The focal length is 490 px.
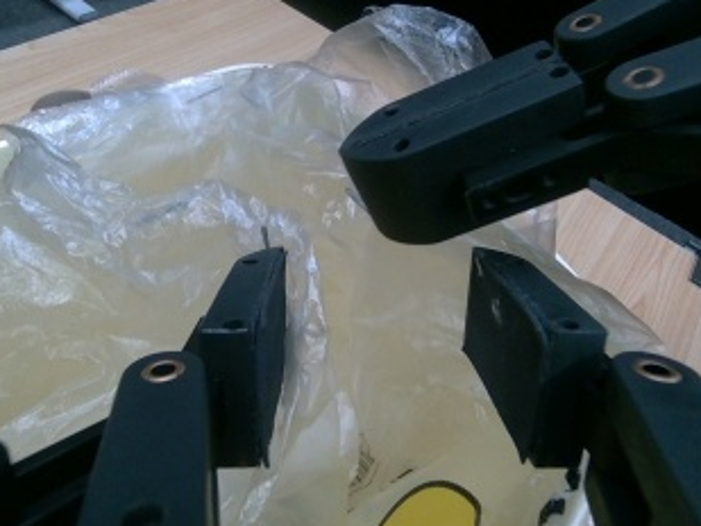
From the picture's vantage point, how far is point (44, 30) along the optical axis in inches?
53.41

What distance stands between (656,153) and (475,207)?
0.090 ft

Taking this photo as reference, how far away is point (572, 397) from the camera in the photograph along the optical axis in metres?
0.07

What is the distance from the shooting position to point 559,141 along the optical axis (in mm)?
79

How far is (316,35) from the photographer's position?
0.46 m

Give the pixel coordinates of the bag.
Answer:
[132,216]

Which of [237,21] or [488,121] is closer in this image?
[488,121]

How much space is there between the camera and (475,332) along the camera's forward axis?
0.329 ft

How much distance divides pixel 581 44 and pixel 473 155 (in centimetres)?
3.1

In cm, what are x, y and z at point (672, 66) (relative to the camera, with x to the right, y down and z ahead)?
(4.5, -2.7, 7.0)

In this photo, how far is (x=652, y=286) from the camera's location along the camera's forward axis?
14.48 inches

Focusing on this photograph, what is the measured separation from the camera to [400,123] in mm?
87

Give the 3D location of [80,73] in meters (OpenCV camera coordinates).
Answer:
(-0.201, -0.141, 0.355)

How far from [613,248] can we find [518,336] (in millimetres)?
348

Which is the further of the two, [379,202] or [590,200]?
[590,200]

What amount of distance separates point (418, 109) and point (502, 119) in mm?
17

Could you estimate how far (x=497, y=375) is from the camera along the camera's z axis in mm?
90

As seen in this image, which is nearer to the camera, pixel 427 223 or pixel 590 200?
pixel 427 223
